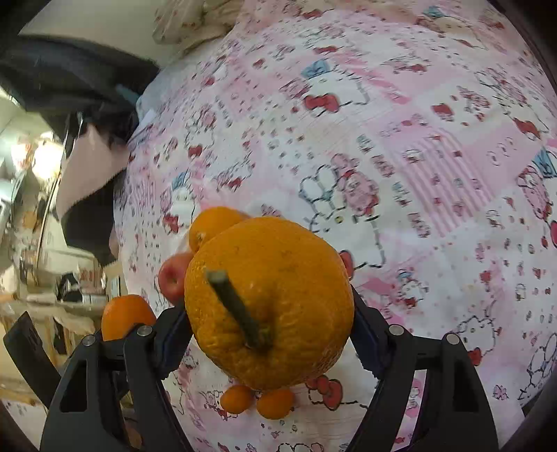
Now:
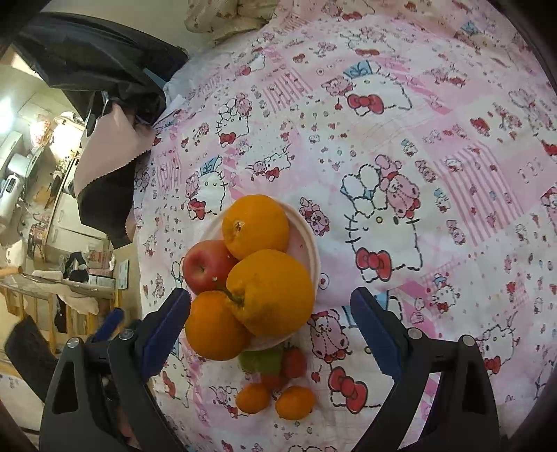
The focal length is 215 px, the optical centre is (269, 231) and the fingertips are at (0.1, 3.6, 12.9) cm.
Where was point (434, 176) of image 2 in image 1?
[392, 170]
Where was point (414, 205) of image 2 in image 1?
[373, 201]
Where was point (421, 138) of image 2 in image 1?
[378, 132]
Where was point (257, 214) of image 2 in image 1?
[217, 226]
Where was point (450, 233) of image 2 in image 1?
[413, 226]
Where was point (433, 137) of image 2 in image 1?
[391, 129]
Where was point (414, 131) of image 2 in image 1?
[370, 126]
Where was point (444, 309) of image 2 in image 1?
[412, 304]
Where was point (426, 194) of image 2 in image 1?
[384, 190]
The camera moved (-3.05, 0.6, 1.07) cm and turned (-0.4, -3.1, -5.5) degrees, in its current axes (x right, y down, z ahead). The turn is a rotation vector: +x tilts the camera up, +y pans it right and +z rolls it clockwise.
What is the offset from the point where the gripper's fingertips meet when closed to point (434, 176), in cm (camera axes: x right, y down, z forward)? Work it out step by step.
Match in image 1: (392, 170)
Lens distortion: too large to triangulate
Depth by eye ≈ 17.2 cm
Right of the camera ≈ 17.5 cm
Down from the camera ≈ -5.8 cm
Offset = (right, down, depth) − fingertips = (17.5, -5.8, 17.2) − (0.1, 3.6, 12.9) = (17.4, -9.4, 4.3) cm
Between the fingers? no
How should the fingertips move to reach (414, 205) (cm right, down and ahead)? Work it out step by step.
Match in image 1: (373, 201)
Lens distortion: too large to triangulate
Depth by eye ≈ 18.6 cm
Right of the camera ≈ 15.1 cm
Down from the camera ≈ -2.7 cm
Offset = (right, down, depth) − fingertips = (15.1, -2.7, 18.6) − (0.1, 3.6, 12.9) = (15.0, -6.3, 5.7) cm
Between the fingers? no
